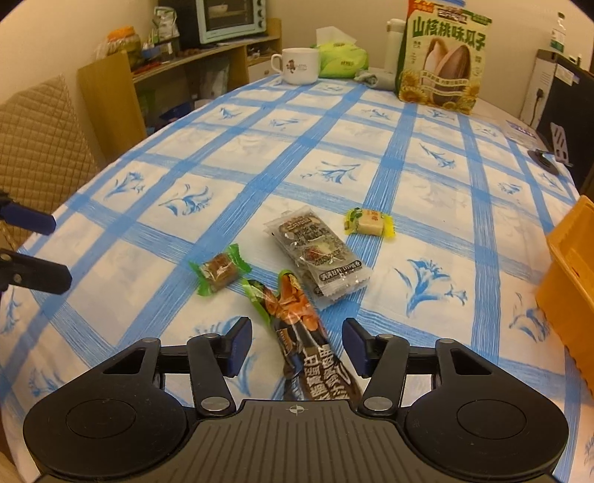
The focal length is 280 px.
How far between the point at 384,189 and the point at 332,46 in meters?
0.53

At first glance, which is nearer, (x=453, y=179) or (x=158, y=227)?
(x=158, y=227)

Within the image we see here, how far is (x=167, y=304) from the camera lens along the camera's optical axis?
0.631 feet

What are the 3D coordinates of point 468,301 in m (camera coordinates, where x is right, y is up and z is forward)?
(0.138, -0.035, 0.191)

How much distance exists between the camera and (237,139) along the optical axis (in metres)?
0.36

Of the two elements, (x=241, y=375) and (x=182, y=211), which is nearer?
(x=241, y=375)

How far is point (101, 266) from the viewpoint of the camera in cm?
21.6

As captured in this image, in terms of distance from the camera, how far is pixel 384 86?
51.6 cm

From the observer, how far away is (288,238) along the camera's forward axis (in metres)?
0.21

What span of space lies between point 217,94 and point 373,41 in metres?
0.76

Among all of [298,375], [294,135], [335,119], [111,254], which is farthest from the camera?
[335,119]

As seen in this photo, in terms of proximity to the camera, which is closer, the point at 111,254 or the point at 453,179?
the point at 111,254

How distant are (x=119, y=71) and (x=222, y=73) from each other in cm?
56.4

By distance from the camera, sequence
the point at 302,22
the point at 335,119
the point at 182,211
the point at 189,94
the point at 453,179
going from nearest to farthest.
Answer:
the point at 182,211
the point at 453,179
the point at 335,119
the point at 302,22
the point at 189,94

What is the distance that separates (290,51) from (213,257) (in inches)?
20.70

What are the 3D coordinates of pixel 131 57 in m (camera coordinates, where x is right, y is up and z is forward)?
(-0.623, 0.751, 0.703)

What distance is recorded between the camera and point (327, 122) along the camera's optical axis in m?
0.39

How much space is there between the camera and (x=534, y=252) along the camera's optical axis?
0.732ft

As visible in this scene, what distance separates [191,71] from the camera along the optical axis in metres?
1.11

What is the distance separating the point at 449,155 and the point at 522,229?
0.15 m

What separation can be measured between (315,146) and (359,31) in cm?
108.5

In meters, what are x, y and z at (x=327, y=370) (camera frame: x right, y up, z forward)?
(0.017, -0.063, 0.145)

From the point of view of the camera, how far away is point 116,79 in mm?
603
